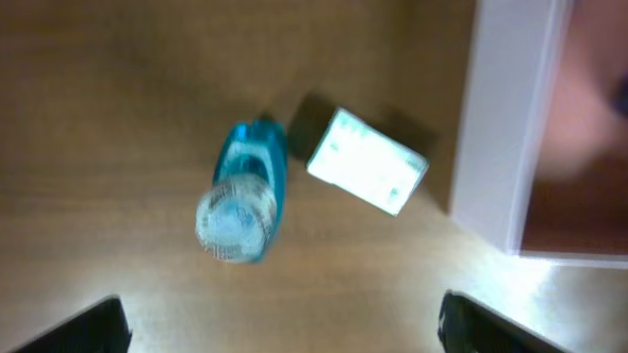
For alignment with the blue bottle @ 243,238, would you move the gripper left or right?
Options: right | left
left
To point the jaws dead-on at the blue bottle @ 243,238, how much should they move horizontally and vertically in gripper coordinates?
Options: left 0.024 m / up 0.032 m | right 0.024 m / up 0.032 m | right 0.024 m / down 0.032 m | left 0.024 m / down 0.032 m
left 0.024 m / down 0.032 m
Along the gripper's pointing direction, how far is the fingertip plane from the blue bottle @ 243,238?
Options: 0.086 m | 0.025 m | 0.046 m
0.086 m
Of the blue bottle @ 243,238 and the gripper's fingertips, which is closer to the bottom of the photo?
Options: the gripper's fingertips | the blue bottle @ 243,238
the gripper's fingertips
